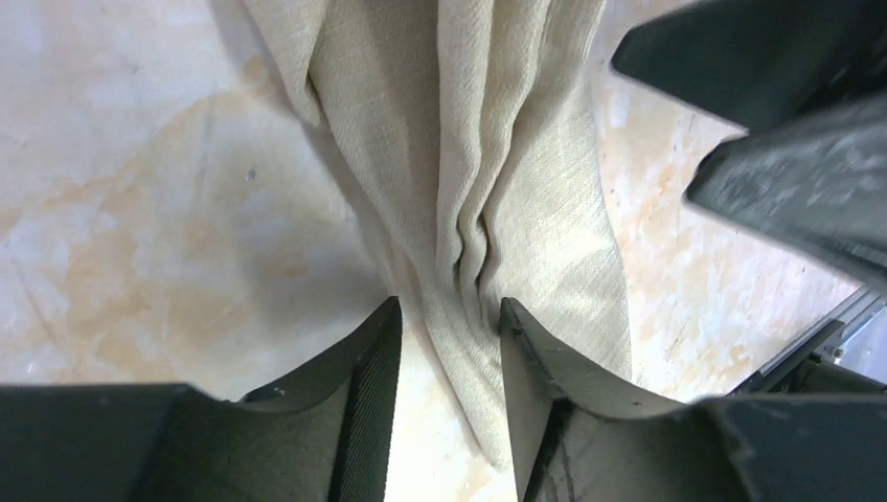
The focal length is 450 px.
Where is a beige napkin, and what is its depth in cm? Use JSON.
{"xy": [441, 84], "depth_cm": 12.2}
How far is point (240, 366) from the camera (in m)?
0.129
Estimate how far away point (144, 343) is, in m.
0.113
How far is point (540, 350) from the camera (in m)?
0.097
